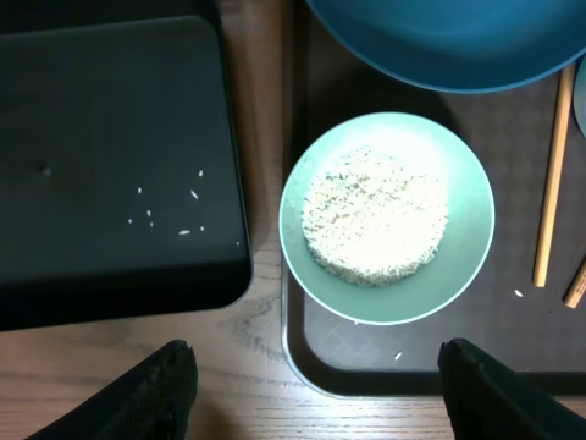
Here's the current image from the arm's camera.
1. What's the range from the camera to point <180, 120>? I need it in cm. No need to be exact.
26 cm.
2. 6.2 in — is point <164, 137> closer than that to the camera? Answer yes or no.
No.
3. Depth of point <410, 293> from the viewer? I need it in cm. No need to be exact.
25 cm.
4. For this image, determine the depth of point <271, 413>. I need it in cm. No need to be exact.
29 cm.
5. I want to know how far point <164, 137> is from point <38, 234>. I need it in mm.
108 mm.
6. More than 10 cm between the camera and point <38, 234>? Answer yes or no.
Yes.
